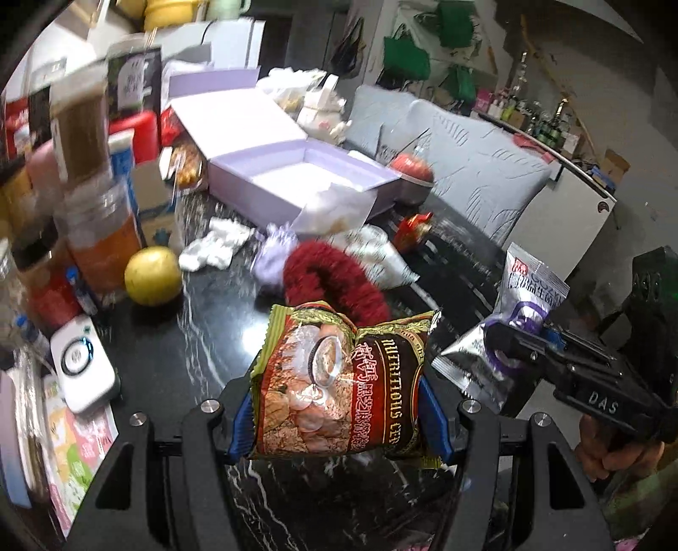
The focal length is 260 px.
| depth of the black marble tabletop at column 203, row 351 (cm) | 19.2 |
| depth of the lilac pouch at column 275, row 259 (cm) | 23.0 |
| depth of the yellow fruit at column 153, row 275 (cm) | 18.0 |
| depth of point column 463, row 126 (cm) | 57.8 |
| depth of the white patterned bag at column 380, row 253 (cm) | 25.6 |
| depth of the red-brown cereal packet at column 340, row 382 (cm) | 8.1 |
